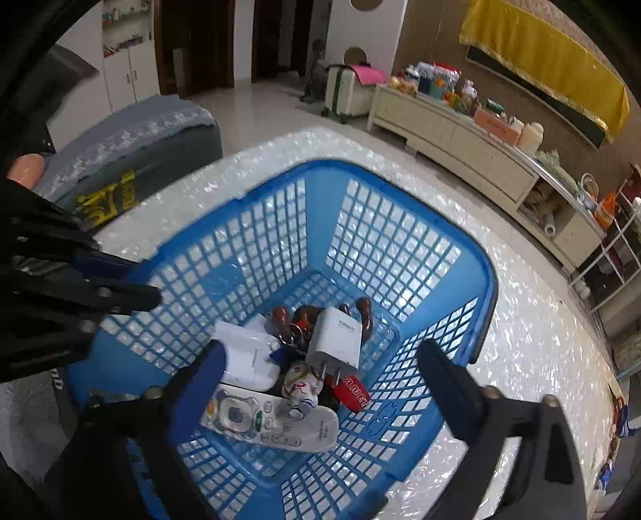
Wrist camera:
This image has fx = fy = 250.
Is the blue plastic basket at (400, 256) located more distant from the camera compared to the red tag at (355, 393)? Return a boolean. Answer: True
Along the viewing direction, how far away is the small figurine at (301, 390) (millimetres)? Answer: Around 160 mm.
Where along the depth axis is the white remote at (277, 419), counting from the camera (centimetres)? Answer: Around 16.4 cm.
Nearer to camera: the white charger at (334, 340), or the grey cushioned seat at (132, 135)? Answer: The white charger.
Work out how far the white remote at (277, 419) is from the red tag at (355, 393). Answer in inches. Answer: Around 2.6 in.
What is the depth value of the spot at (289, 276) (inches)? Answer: Around 10.3 in.
